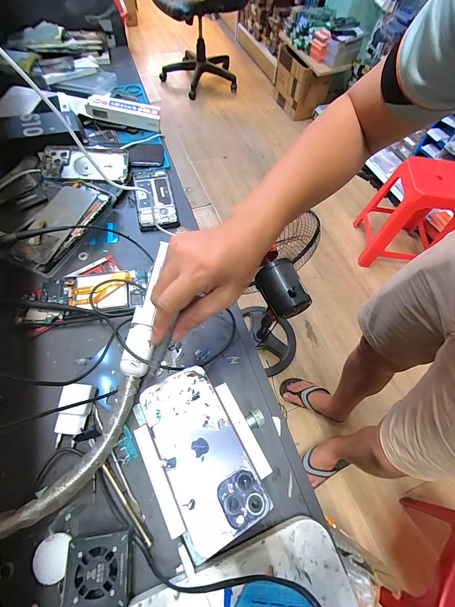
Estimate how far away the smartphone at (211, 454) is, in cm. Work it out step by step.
Opposite edges: (156, 383), (236, 539)
Actual span parallel to the image plane ≈ 17.7 cm
Span in the image = √((236 − 156)² + (539 − 383)²) = 175 px
Focal length ≈ 280 px
Distance = focal length × actual span / span in the image = 280 × 17.7 / 175 = 28.3 cm
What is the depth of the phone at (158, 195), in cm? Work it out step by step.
Opposite edges: (145, 168), (154, 229)
Actual span parallel to the image plane ≈ 12.0 cm
Span in the image = √((154 − 145)² + (229 − 168)²) = 62 px
Distance = focal length × actual span / span in the image = 280 × 12.0 / 62 = 54.2 cm
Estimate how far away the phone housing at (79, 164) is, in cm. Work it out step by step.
Opposite edges: (41, 161), (128, 166)
Actual span parallel to the image plane ≈ 17.6 cm
Span in the image = √((128 − 41)² + (166 − 161)²) = 87 px
Distance = focal length × actual span / span in the image = 280 × 17.6 / 87 = 56.6 cm
